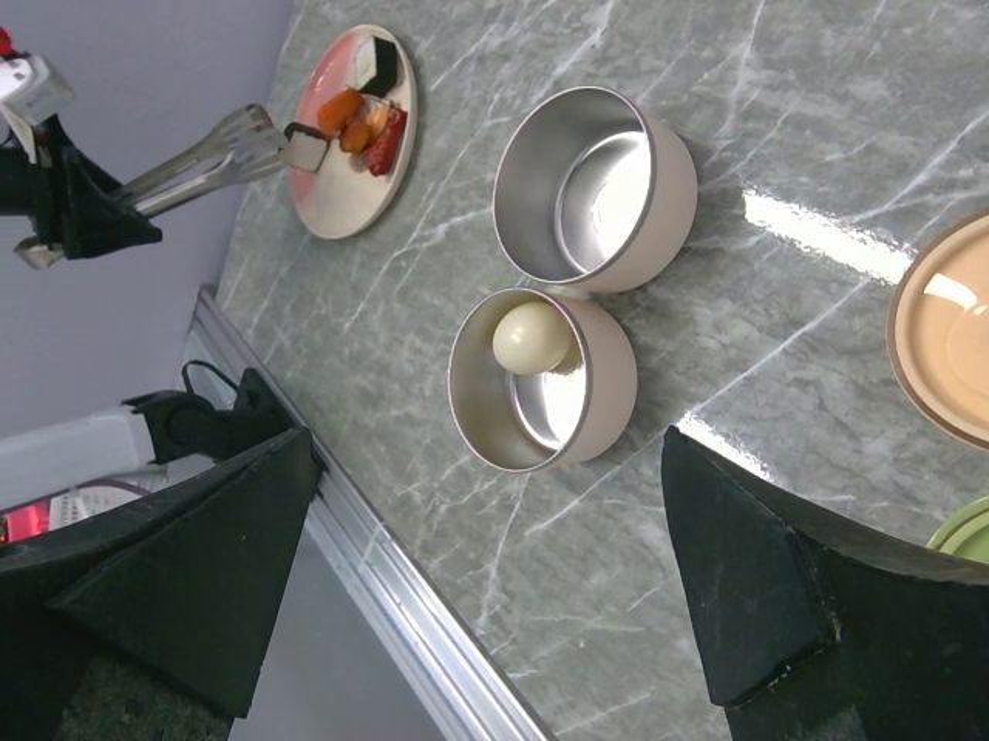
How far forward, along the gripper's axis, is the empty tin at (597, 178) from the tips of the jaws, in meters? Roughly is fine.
~0.28 m
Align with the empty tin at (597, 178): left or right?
Right
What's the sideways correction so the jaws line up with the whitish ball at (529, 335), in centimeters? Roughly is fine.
Right by 2 cm
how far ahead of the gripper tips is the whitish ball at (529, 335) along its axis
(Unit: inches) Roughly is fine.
~8 in
